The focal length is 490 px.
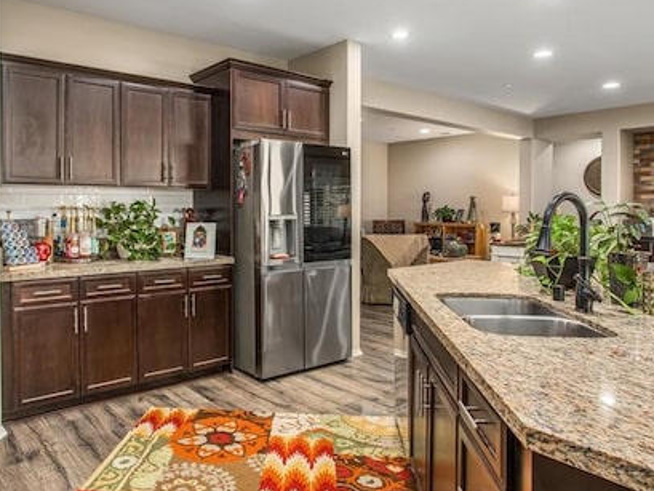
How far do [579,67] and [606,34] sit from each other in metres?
1.06

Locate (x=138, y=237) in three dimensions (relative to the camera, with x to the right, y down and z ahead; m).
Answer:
(-1.47, -0.06, 3.70)

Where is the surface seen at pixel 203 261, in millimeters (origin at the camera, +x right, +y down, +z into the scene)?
(-961, 121, 3742)

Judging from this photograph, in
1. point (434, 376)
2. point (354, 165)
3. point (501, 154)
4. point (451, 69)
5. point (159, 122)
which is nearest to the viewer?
point (434, 376)

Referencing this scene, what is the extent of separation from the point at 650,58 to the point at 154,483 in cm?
559

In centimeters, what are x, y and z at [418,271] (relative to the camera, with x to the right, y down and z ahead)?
(53, 15, 298)

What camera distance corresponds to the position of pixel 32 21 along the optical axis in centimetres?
328

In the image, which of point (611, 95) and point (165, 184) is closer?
point (165, 184)

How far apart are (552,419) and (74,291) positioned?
297 centimetres

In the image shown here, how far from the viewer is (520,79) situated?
5.74 m

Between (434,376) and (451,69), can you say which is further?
(451,69)

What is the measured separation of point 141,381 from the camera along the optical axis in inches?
135

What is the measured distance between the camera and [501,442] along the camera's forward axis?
3.56 ft

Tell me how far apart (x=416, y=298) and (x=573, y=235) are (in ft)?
2.50

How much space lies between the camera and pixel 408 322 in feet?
7.67

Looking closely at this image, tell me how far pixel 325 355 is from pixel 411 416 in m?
1.78

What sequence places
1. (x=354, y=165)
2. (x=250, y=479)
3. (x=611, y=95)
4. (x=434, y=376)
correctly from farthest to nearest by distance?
1. (x=611, y=95)
2. (x=354, y=165)
3. (x=250, y=479)
4. (x=434, y=376)

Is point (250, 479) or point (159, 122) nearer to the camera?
point (250, 479)

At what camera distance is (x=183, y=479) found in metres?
2.36

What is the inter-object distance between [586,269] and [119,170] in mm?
3015

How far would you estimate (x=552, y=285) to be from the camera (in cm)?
212

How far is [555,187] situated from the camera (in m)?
9.34

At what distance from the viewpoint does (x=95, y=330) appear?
10.5 ft
